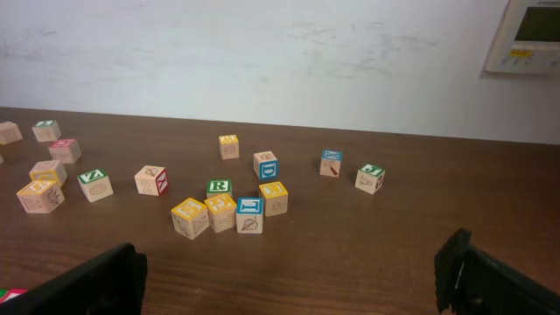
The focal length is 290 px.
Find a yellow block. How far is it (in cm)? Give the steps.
Pixel: (273, 189)
Edges: (261, 192), (284, 187)
Size in pixels = sqrt((284 - 261)^2 + (192 - 187)^2) = 24 px
Real size ≈ 3.1 cm
Depth = focal length * real size / size in pixels = 290 * 3.1 / 24 = 37.5 cm
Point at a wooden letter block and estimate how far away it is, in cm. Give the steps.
Pixel: (222, 206)
Edges: (217, 196), (228, 229)
Size in pixels = sqrt((228 - 217)^2 + (229 - 196)^2) = 35 px
Real size ≈ 4.2 cm
Depth = focal length * real size / size in pixels = 290 * 4.2 / 35 = 34.8 cm
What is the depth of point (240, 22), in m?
0.538
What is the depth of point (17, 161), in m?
0.469
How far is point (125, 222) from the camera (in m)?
0.351
